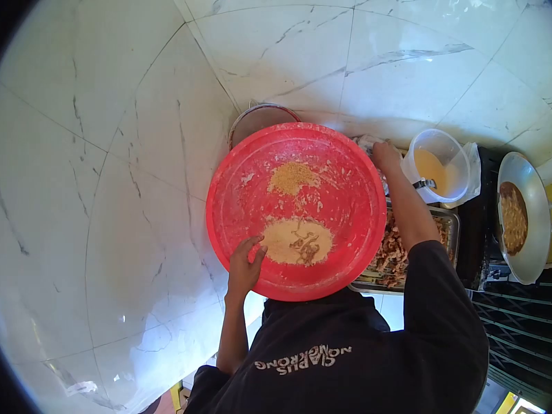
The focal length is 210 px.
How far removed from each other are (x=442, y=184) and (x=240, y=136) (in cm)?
65.8

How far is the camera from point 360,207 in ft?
1.825

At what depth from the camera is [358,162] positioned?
0.497m

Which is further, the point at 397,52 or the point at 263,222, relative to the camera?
the point at 263,222

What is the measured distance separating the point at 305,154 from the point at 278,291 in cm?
39.6

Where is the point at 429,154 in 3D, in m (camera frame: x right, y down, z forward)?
(0.476, -0.164, 0.523)

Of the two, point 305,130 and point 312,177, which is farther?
point 312,177

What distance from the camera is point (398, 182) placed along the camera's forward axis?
38.8cm

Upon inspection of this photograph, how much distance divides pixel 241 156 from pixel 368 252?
407 mm

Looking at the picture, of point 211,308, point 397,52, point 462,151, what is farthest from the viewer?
point 211,308

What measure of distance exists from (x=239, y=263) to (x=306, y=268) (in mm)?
240

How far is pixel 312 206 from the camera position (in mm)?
639

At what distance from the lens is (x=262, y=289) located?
1.579 feet

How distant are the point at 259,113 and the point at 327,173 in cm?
28.2

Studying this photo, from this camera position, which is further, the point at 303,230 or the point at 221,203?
the point at 303,230

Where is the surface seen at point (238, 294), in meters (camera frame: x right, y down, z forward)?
(-0.079, 0.179, 0.408)

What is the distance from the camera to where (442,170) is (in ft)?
1.643

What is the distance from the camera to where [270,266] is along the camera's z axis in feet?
1.996

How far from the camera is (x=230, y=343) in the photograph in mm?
379

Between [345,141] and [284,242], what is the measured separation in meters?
0.333

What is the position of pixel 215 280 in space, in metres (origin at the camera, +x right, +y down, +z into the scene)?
(-0.189, 0.227, 0.611)

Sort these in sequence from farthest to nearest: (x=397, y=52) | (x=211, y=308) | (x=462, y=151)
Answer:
(x=211, y=308), (x=462, y=151), (x=397, y=52)

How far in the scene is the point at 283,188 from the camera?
664 mm
